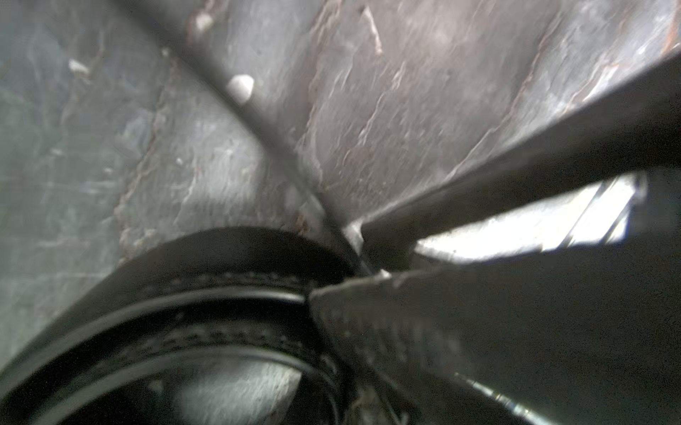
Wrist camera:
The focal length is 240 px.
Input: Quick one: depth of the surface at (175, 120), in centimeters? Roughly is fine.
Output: ~7 cm
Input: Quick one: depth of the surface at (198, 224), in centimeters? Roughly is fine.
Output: ~7 cm
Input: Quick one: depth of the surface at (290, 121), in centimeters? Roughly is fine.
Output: ~7 cm
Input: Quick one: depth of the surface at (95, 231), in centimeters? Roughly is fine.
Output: ~7 cm
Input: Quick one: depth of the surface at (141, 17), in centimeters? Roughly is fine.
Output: ~6 cm
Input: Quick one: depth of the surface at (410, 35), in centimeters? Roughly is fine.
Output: ~8 cm
